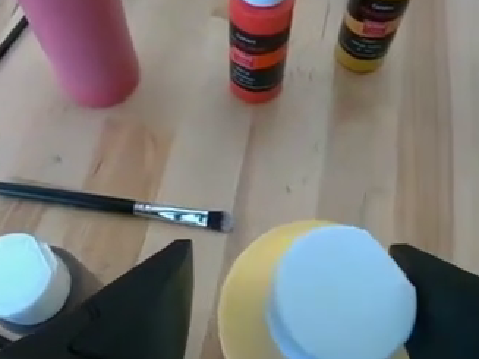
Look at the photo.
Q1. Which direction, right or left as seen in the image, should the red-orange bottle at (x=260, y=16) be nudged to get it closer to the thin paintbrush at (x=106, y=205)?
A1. left

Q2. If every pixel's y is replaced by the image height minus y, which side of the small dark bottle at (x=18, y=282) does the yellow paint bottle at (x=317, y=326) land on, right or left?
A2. right

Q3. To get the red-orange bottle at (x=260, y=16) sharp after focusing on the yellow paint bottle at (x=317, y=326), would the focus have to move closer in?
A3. no

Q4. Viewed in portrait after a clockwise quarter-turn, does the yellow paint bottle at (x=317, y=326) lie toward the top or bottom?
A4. bottom

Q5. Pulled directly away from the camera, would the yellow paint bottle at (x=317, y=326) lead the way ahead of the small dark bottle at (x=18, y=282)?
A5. no

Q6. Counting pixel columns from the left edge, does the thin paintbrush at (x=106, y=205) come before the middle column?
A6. yes

